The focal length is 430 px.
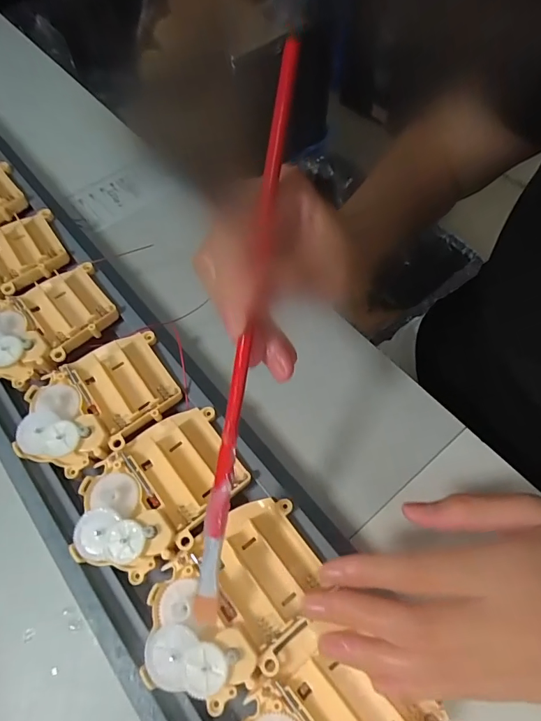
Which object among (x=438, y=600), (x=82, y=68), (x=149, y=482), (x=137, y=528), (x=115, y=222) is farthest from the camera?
(x=82, y=68)

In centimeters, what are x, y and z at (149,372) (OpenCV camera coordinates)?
(-8.2, 0.9, 29.0)

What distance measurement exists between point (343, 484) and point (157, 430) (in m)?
0.13

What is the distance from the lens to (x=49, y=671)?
0.24 meters

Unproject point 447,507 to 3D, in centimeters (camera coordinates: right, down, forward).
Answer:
(8.7, 7.2, 21.0)

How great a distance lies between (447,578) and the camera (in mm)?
178

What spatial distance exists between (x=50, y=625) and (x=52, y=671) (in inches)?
0.91

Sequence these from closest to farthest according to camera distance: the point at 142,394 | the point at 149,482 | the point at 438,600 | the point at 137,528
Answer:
the point at 438,600 → the point at 137,528 → the point at 149,482 → the point at 142,394

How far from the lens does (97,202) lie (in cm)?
42.4

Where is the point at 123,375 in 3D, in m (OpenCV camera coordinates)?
(-0.101, 0.011, 0.292)

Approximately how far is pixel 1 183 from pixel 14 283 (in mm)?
125

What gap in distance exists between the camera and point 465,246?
2.505ft

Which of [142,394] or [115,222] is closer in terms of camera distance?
[142,394]

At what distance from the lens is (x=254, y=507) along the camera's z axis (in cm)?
24.7

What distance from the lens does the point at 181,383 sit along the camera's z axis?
0.29m

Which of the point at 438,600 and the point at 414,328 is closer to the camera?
the point at 438,600

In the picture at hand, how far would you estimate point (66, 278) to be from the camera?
0.33 meters

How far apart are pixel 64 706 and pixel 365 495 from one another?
212mm

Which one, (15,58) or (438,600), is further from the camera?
(15,58)

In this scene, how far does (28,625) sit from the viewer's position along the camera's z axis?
0.818 feet

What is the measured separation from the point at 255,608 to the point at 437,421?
175 mm

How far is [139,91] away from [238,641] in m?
1.10

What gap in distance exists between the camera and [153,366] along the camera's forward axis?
0.29 meters
